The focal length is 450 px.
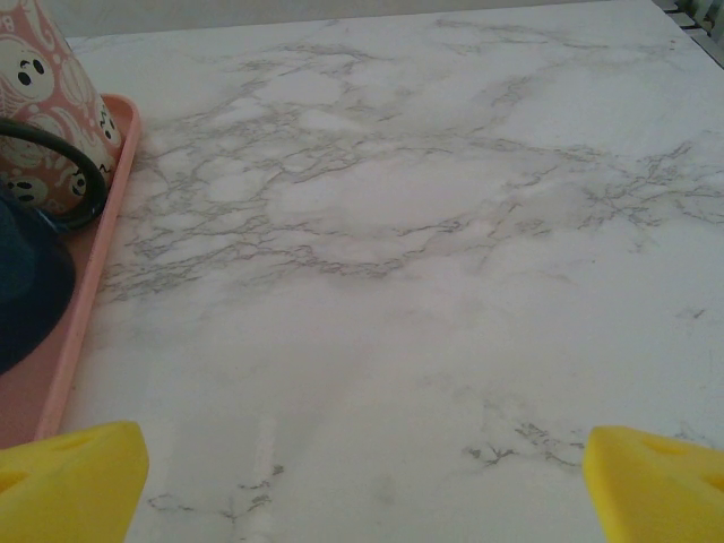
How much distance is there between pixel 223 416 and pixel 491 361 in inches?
4.00

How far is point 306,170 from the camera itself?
0.243m

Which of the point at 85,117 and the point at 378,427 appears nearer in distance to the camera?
the point at 378,427

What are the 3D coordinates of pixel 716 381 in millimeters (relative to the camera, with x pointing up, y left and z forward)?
(-39, -128, 160)

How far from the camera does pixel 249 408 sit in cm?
16.2

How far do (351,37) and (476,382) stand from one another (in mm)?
284

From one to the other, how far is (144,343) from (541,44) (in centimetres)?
32.1

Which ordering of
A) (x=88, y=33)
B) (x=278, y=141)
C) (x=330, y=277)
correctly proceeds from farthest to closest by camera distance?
(x=88, y=33), (x=278, y=141), (x=330, y=277)

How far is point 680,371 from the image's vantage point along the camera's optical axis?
163mm

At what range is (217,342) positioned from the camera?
18.0cm

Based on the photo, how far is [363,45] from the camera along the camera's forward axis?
0.327 meters

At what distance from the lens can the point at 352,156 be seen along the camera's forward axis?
0.813 feet

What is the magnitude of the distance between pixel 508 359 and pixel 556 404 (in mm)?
23

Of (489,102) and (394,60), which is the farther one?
(394,60)

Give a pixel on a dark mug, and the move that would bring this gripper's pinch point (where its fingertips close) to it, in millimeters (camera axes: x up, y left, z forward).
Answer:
[23,284], offset (32, 131, 77)

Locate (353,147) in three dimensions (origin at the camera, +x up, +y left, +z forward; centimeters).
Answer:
(7.2, 0.5, 25.3)

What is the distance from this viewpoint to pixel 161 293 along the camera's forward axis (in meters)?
0.196

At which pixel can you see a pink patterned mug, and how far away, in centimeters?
[40, 68], 18.8 centimeters

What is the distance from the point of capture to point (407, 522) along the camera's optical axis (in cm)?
13.7
